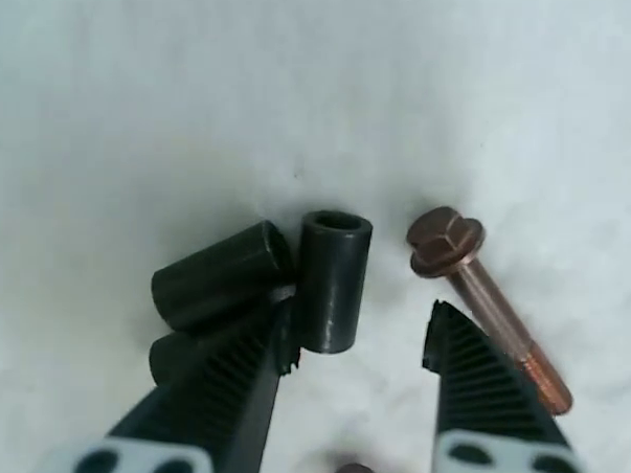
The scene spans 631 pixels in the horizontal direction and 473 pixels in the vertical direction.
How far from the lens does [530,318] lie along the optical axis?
138 mm

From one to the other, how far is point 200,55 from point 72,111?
0.038 meters

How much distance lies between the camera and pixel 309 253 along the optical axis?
0.392 feet

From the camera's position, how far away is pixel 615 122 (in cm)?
11.7

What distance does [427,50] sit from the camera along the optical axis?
114mm

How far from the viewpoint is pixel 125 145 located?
0.129 m

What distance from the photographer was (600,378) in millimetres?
144

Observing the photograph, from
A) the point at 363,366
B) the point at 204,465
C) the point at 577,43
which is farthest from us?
the point at 363,366

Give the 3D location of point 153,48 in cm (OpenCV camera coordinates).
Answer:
(-4.0, -4.7, 11.9)

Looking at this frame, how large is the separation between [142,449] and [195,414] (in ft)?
0.042

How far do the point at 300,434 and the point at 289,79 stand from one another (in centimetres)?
11.4

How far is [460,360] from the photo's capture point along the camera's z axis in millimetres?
104

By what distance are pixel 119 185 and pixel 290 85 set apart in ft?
0.181

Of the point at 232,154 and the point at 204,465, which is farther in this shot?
the point at 232,154

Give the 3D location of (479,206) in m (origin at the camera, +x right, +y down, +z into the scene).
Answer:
(0.045, -0.008, 0.127)

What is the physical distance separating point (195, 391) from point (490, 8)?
0.107 meters

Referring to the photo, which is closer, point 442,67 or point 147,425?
point 147,425

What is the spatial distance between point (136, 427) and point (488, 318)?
0.093m

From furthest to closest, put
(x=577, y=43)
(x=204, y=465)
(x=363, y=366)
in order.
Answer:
(x=363, y=366) > (x=577, y=43) > (x=204, y=465)

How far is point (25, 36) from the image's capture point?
4.73 inches

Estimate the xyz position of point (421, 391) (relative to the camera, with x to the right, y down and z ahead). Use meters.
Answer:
(0.034, 0.050, 0.150)

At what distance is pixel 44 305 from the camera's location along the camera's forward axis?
0.487ft

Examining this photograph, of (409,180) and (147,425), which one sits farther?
(409,180)
